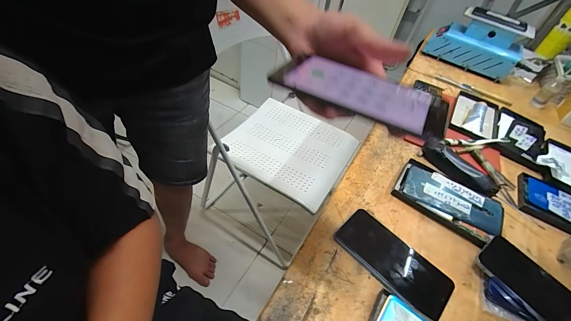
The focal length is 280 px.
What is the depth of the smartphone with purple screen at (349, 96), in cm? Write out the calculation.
Edge pixels: (279, 67), (446, 123)
True size ≈ 15.6 cm
Apparent size = √((446 − 279)² + (123 − 67)²) = 176 px
Distance from the camera = focal length × true size ÷ apparent size = 280 × 15.6 ÷ 176 = 24.8 cm
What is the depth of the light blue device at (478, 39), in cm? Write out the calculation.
Edge pixels: (436, 30), (519, 62)
True size ≈ 26.1 cm
Apparent size = √((519 − 436)² + (62 − 30)²) = 89 px
Distance from the camera = focal length × true size ÷ apparent size = 280 × 26.1 ÷ 89 = 82.1 cm
